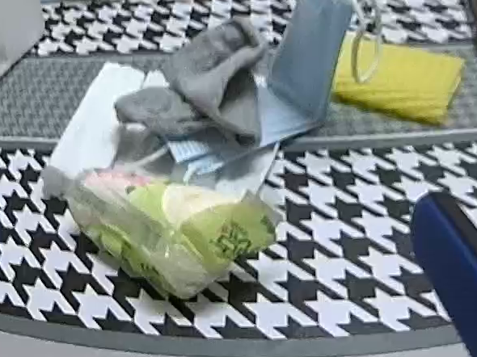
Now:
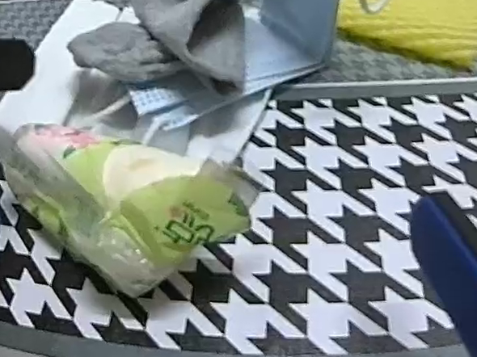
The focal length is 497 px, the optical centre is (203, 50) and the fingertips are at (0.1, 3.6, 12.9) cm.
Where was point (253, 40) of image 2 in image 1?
[264, 103]
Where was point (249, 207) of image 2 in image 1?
[275, 228]
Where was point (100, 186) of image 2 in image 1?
[162, 213]
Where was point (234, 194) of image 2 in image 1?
[265, 216]
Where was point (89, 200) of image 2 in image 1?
[153, 225]
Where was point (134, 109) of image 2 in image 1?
[172, 157]
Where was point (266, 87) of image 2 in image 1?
[276, 141]
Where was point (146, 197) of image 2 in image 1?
[202, 219]
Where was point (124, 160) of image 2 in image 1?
[178, 194]
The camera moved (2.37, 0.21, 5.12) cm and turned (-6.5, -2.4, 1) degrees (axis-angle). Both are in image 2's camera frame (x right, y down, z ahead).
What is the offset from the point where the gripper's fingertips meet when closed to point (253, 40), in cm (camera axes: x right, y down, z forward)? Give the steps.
In image 1: (264, 103)
Lens distortion: small
Without the rotation = (264, 103) rotated by (6.5, 2.4, -1) degrees = (285, 45)
Parallax in x = 285 − 253 = 32 px
Pixels from centre = 285 − 203 = 82 px
Depth = (focal length × move right − pixels from centre × move ahead) / parallax = (497 × 2.37 − 82 × 5.12) / 32 = (1177.89 − 419.84) / 32 = 758.05 / 32 = 23.7 cm
Right of the camera = (x − centre x) × depth / focal length = (253 − 203) × 23.7 / 497 = 2.4 cm
Down from the camera = (y − centre y) × depth / focal length = (40 − 50) × 23.7 / 497 = -0.5 cm
Offset = (right, down, depth) − fingertips = (2.4, -0.5, 23.7) − (0.1, 3.6, 12.9) = (2.3, -4.1, 10.8) cm
Between the fingers? no
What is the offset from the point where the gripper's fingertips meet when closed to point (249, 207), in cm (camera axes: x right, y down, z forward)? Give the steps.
In image 1: (275, 228)
Lens distortion: too large to triangulate
Estimated depth ≈ 13.6 cm
Right of the camera ≈ 1.3 cm
Down from the camera ≈ 4.5 cm
Offset = (right, down, depth) − fingertips = (1.3, 4.5, 13.6) − (0.1, 3.6, 12.9) = (1.2, 0.9, 0.7) cm
Between the fingers? yes
